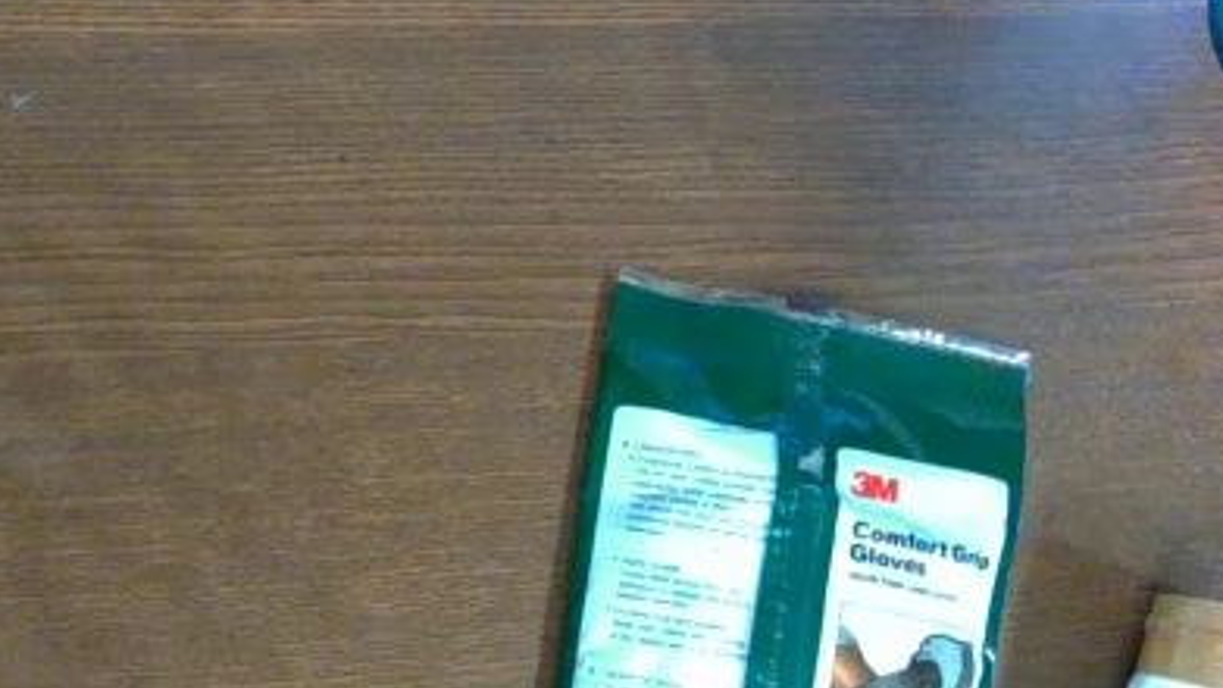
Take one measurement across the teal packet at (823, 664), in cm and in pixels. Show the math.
Actual size ≈ 13.2 cm
Opposite edges: (568, 629), (990, 687)
Apparent size = √((990 - 568)² + (687 - 629)²) = 426 px
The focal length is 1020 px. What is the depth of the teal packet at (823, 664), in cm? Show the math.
Distance from the camera = focal length × actual size / apparent size = 1020 × 13.2 / 426 = 31.6 cm
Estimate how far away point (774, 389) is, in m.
0.32
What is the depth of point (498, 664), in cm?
31.2
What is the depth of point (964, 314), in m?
0.34
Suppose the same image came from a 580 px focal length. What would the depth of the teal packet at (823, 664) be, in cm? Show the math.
Distance from the camera = focal length × actual size / apparent size = 580 × 13.2 / 426 = 18.0 cm
